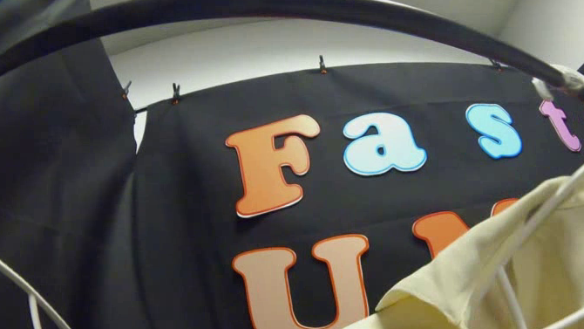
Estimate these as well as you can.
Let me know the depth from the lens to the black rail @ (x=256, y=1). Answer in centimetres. 10.1 centimetres
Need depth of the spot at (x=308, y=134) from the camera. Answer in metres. 0.789 metres
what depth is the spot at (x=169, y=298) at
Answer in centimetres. 56.8 centimetres
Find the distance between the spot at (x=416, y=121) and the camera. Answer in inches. 30.0 inches
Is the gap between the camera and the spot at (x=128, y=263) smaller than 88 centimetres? yes
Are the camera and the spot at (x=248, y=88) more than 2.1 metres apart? no
